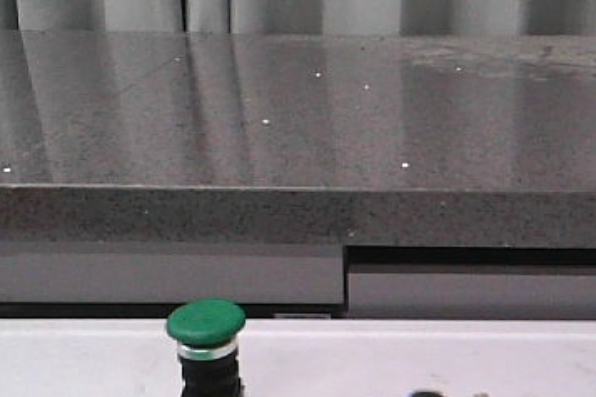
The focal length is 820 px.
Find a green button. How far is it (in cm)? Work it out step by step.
Position in the image: (204, 324)
Opposite edges: (167, 323), (244, 323)
Span in the image = 244 - 167 = 77 px
True span ≈ 3.7 cm
Distance = focal length × true span / span in the image = 820 × 3.7 / 77 = 39.4 cm
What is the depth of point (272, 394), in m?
0.48
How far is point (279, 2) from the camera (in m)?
1.11
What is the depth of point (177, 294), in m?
0.57
